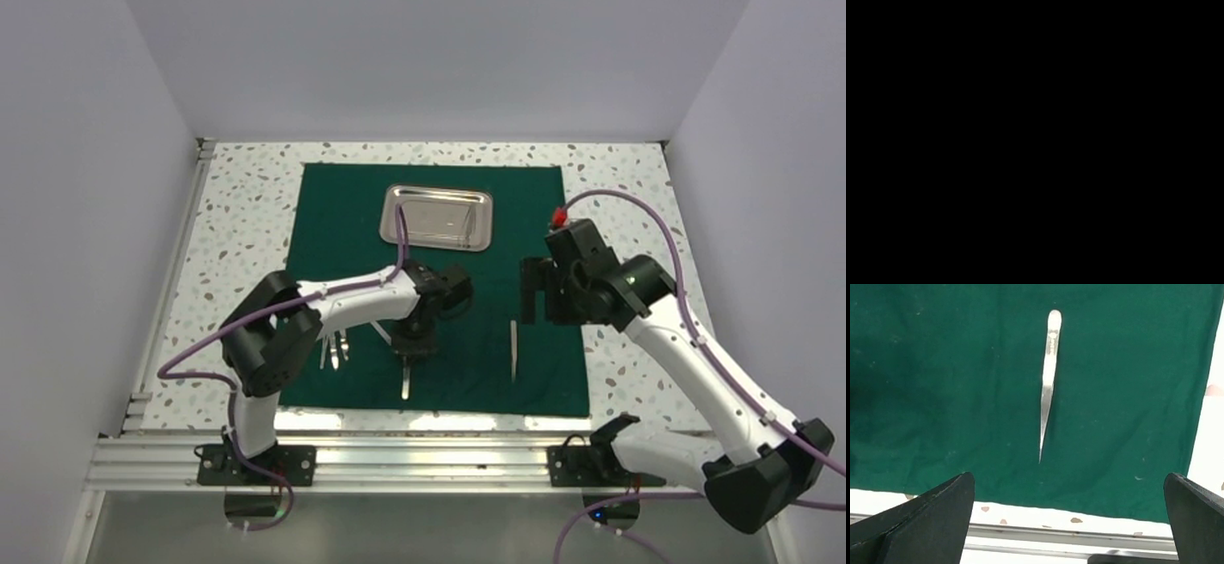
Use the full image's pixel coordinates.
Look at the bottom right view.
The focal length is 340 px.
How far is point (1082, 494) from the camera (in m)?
0.34
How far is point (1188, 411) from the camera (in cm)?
30.3
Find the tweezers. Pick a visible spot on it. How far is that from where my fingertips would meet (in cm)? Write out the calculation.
Where the fingertips would meet: at (1068, 482), depth ≈ 14.9 cm
Tweezers: at (1049, 372), depth ≈ 30.0 cm
Ahead = object depth − fingertip depth = 30.0 − 14.9 = 15.1 cm
Right of the fingertips ≈ -1.9 cm
Down from the fingertips ≈ -7.9 cm
Straight-line distance = √(ahead² + right² + down²) = √(15.1² + (-1.9)² + (-7.9)²) = 17.1 cm
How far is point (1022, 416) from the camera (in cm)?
31.6
